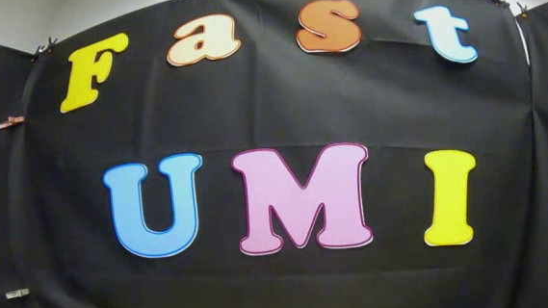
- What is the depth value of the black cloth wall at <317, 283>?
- 79.7 cm
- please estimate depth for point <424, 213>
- 80.7 cm
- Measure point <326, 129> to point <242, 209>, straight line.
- 34.7 cm
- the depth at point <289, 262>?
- 81.8 cm
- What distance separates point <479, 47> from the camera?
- 90.8 cm
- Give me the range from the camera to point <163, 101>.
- 97.0 cm
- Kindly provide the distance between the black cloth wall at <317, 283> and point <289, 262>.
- 10.6 cm
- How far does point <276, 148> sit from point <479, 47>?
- 82.9 cm
